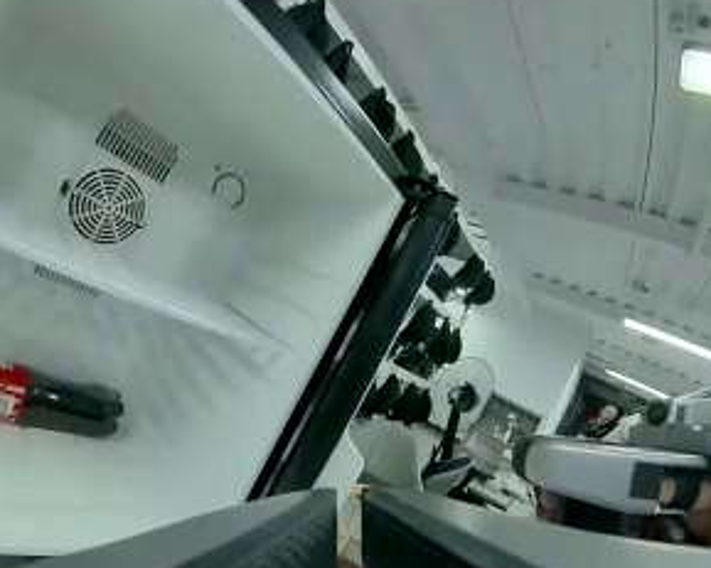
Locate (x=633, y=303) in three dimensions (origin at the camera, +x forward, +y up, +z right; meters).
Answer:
(3.382, -0.160, 2.915)

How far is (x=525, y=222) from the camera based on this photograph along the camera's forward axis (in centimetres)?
322.7

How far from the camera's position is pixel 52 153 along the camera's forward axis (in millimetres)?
293

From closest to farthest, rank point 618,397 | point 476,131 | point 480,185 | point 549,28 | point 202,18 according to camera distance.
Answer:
point 202,18, point 549,28, point 476,131, point 480,185, point 618,397

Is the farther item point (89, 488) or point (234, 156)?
point (234, 156)

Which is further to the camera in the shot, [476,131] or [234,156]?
[476,131]

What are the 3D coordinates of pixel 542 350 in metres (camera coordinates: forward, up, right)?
(3.557, -0.663, 1.931)

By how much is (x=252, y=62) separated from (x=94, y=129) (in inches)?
7.81

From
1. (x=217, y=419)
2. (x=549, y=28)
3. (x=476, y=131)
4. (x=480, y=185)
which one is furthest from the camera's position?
(x=480, y=185)

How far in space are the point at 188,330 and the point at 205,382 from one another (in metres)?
0.08

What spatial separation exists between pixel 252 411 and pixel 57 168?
0.32m

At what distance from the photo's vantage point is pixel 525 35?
1641 mm

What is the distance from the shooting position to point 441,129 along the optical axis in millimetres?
2736

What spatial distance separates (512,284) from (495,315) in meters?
0.40

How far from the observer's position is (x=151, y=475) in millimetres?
356

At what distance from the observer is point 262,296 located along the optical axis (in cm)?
42.0

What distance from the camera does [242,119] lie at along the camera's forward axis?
328 mm

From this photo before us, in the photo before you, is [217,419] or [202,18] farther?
[217,419]

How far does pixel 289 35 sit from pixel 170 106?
18.7 cm

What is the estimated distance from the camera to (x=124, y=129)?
33.8 cm

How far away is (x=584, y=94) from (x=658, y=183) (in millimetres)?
818

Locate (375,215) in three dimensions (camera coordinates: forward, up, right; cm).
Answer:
(37.6, 7.0, 2.0)

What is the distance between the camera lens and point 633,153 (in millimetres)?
1921
